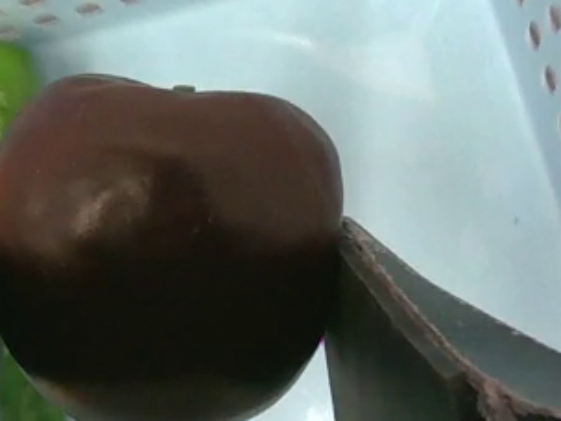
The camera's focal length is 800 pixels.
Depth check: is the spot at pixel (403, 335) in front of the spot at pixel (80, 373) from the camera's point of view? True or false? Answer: True
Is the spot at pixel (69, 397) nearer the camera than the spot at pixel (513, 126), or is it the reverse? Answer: The spot at pixel (69, 397)
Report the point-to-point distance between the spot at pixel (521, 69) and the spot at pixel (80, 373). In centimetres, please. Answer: About 19.8 centimetres
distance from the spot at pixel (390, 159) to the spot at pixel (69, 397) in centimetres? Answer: About 16.8 centimetres
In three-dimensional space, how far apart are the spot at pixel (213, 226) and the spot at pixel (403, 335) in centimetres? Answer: About 3.3 centimetres
